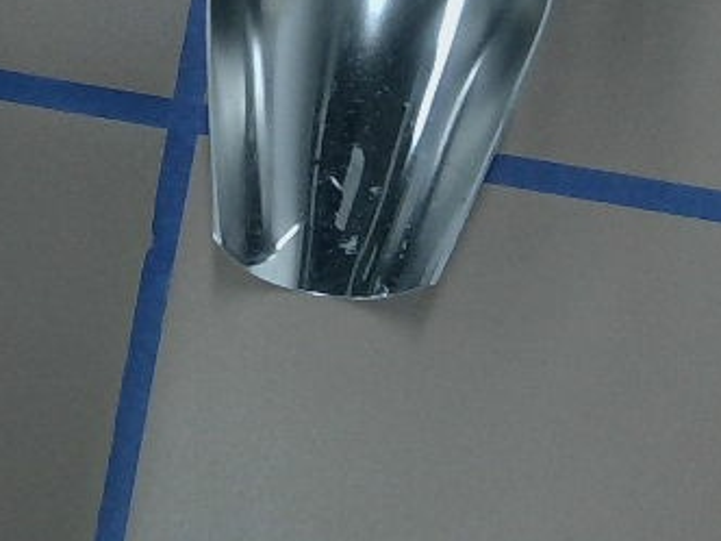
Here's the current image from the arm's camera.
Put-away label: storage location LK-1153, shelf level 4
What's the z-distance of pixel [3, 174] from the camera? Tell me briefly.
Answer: From the lens, pixel [3, 174] is about 0.319 m away.
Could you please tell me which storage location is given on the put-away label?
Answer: The storage location on the label is LK-1153.
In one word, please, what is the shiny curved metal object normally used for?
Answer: Scooping
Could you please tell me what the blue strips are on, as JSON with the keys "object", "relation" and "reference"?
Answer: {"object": "blue strips", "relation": "on", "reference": "grey surface"}
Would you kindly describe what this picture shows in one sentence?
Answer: A shiny, scratched metal scoop extends from the top of the picture over a plain grey surface marked with crossing strips of blue tape.
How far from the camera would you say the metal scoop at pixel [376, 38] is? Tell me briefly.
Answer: From the lens, the metal scoop at pixel [376, 38] is about 0.290 m away.
